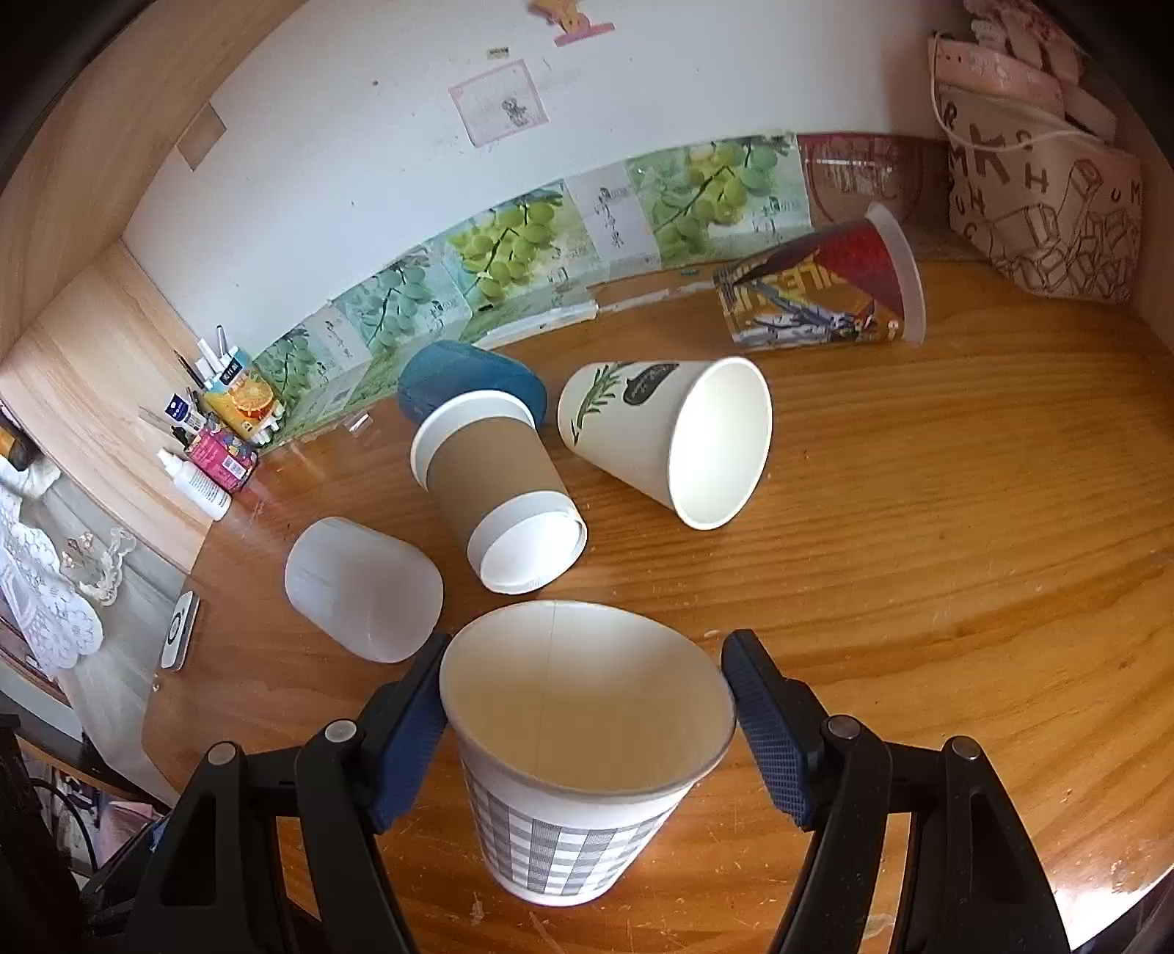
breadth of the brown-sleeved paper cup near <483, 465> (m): 0.054
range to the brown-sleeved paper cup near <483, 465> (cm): 19.3
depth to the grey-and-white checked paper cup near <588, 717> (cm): 9.0
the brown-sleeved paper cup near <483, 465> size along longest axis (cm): 10.0
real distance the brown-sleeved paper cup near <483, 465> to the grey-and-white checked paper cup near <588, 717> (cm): 13.1
